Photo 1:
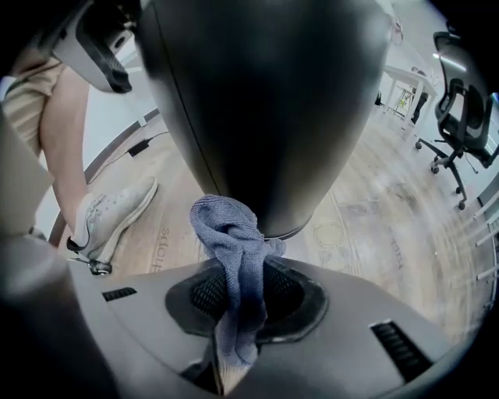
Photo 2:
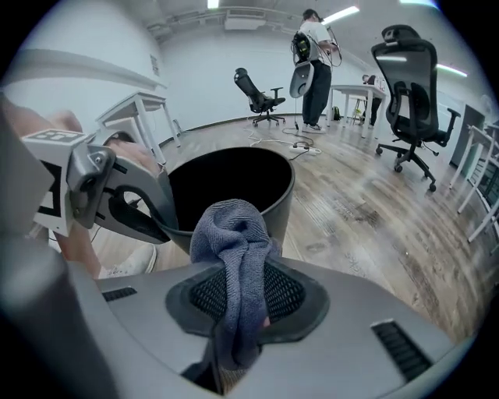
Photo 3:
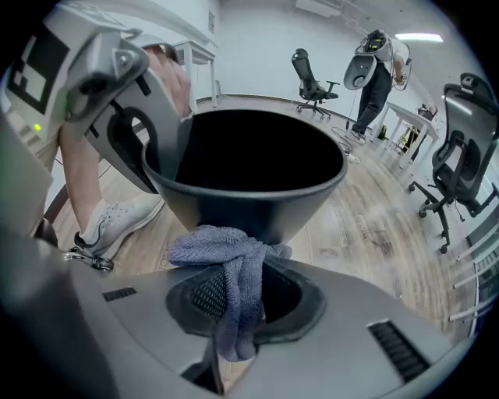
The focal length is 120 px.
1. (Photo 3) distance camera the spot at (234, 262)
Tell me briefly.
0.082 meters or so.
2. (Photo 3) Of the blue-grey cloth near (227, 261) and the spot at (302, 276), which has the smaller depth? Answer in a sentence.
It looks like the spot at (302, 276) is nearer.
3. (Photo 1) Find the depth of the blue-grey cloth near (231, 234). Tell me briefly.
Roughly 0.095 meters.
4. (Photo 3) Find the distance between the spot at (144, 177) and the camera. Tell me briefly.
About 0.097 meters.
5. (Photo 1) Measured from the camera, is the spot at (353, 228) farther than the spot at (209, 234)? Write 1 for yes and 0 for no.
1
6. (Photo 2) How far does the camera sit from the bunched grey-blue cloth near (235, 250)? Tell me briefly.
0.090 meters, roughly.
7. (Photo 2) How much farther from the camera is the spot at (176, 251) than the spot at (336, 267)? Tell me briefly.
Roughly 0.095 meters farther from the camera.
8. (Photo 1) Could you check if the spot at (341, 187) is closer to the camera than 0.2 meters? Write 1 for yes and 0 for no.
0
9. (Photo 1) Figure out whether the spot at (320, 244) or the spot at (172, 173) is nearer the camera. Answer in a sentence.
The closer one is the spot at (320, 244).
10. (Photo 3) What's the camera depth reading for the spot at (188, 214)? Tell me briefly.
Roughly 0.077 meters.
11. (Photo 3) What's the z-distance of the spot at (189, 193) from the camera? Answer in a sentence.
I'd estimate 0.061 meters.
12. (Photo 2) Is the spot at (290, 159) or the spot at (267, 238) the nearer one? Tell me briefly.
Looks like the spot at (267, 238).
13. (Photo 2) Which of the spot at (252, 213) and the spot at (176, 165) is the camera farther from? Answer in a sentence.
The spot at (176, 165) is deeper.
